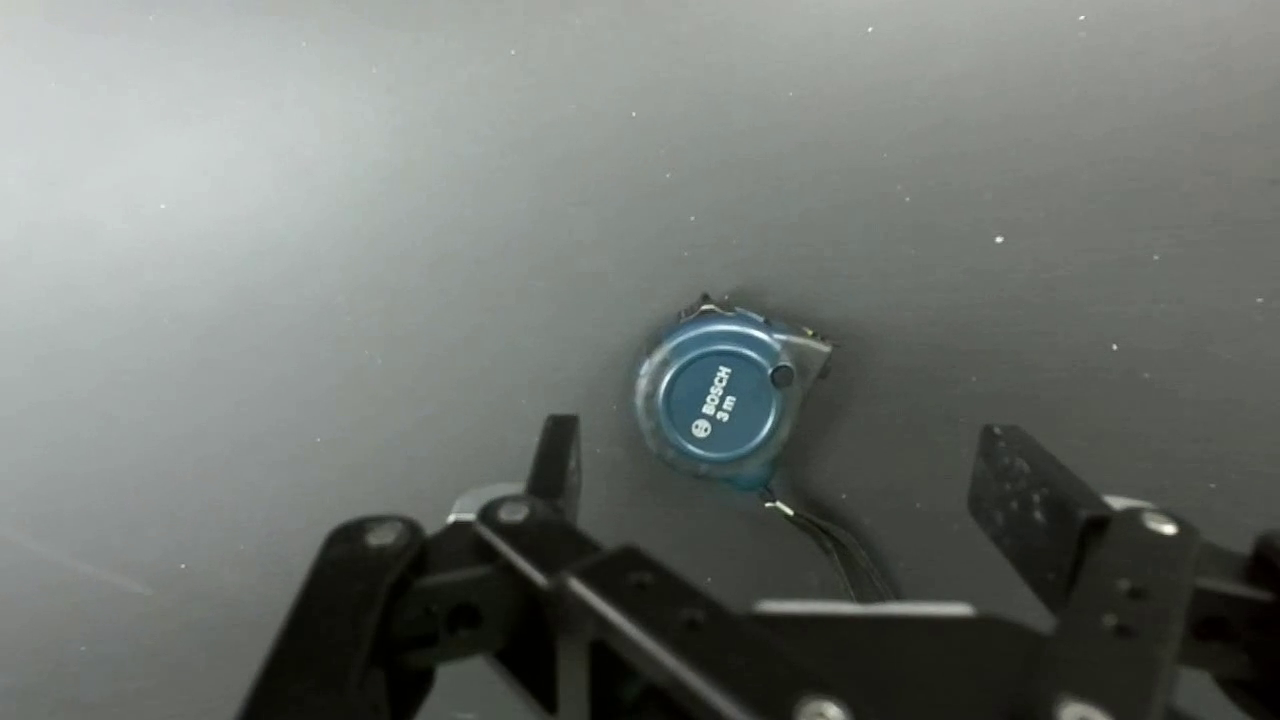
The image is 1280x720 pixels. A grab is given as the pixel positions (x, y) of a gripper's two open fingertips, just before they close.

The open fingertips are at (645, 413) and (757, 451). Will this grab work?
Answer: No

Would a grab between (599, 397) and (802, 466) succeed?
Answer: Yes

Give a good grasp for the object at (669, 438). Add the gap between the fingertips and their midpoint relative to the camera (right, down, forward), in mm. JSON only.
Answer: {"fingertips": [[614, 342], [815, 418]], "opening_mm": 80, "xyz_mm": [26, 6, 273]}

